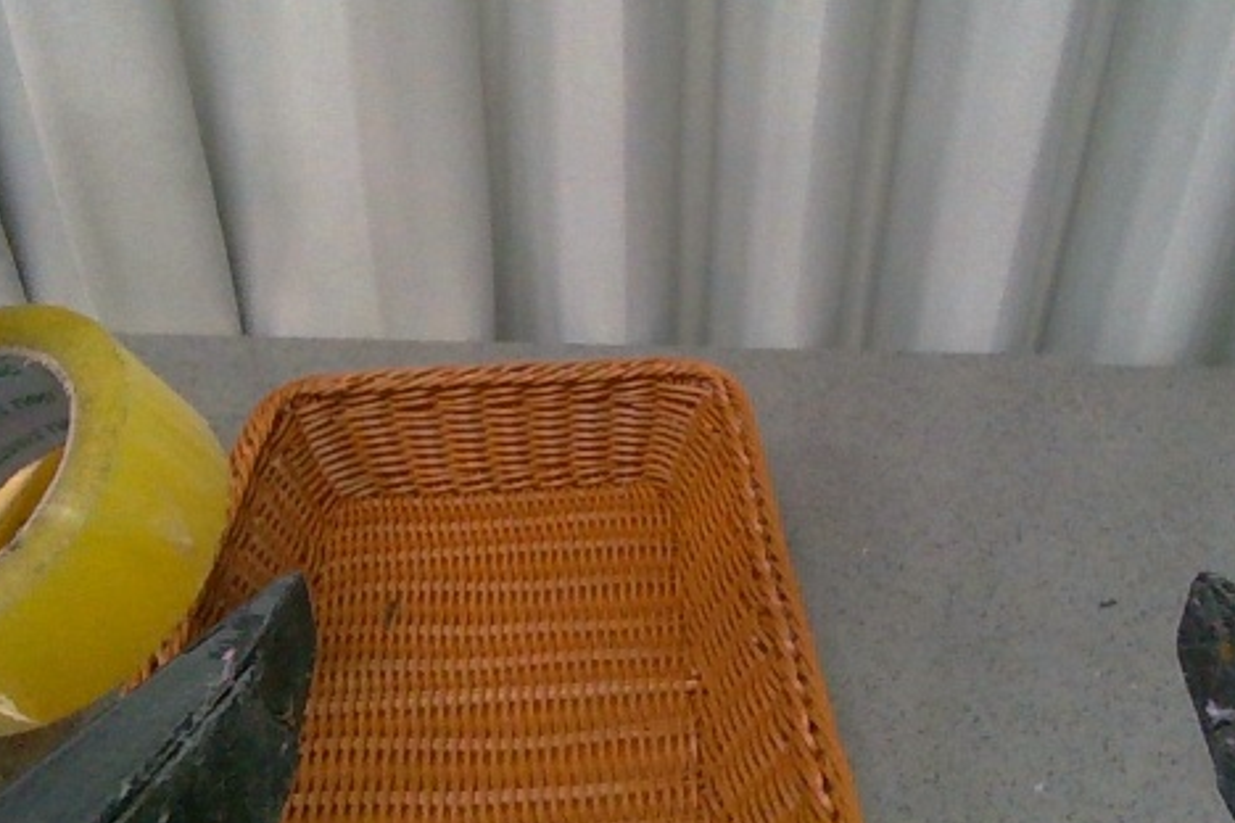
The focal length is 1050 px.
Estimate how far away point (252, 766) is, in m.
0.090
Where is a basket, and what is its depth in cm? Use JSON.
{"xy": [571, 761], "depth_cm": 39.8}
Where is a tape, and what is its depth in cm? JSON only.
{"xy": [9, 647], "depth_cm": 24.4}
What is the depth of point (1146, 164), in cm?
65.1
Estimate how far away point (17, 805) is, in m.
0.066
